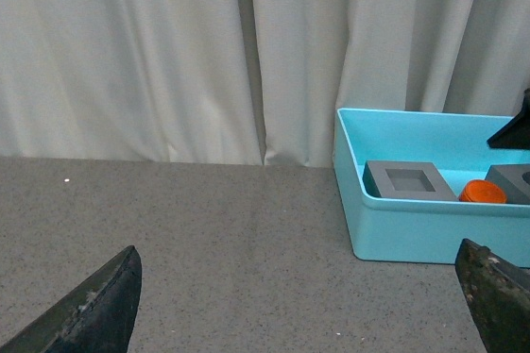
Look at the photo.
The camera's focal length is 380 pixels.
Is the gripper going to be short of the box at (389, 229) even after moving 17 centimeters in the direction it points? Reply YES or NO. YES
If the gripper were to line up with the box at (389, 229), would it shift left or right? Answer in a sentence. From the hand's current position, the box at (389, 229) is to the right.
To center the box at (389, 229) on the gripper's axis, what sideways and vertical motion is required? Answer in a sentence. The sideways and vertical offset from the gripper's axis to the box at (389, 229) is 14.0 centimeters right and 19.1 centimeters down.
